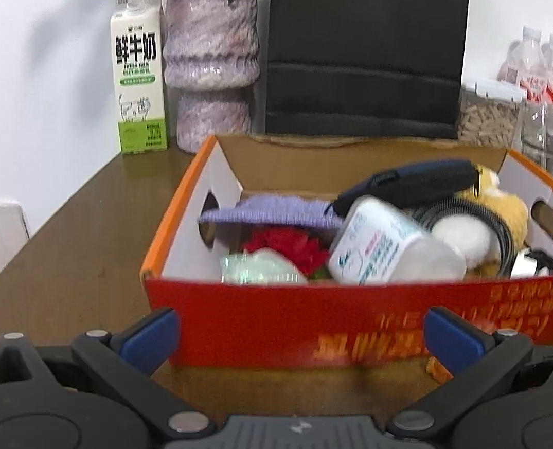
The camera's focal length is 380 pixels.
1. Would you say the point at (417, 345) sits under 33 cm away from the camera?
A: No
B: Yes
B: Yes
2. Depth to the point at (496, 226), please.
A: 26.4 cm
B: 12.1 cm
A: 26.4 cm
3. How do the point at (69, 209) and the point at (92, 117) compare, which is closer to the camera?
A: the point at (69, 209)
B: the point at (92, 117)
A: the point at (69, 209)
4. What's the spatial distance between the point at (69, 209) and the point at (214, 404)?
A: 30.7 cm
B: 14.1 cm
A: 30.7 cm
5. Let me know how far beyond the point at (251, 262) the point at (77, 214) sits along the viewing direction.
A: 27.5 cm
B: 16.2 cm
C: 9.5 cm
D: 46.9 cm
B: 16.2 cm
